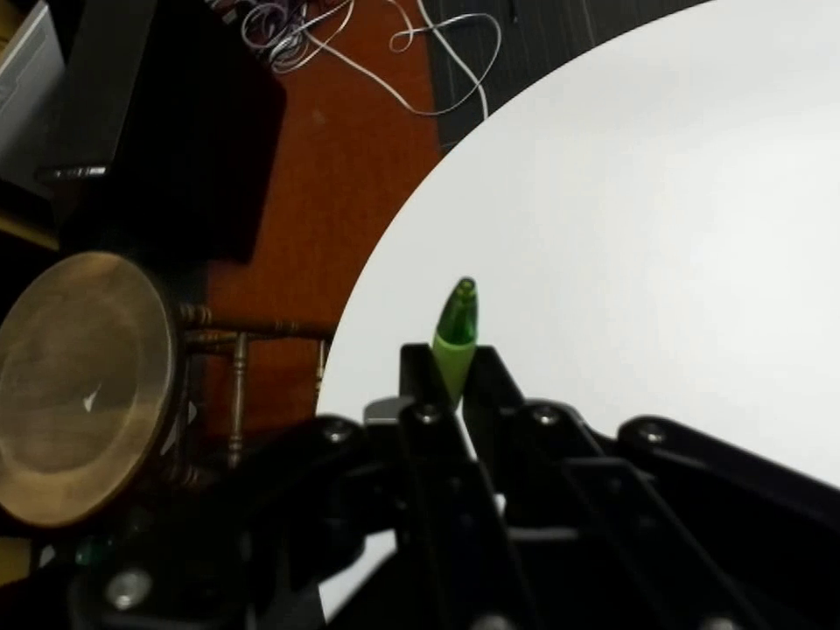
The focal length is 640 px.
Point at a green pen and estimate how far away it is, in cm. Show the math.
Pixel: (455, 331)
Endpoints: (434, 335), (475, 347)
Span in the image = sqrt((475 - 434)^2 + (347 - 335)^2) = 43 px
Actual span: about 1.0 cm
Depth = focal length * actual span / span in the image = 640 * 1.0 / 43 = 14.9 cm
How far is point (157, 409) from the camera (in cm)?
71.6
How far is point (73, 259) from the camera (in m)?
0.859
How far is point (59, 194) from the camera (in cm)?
130.8
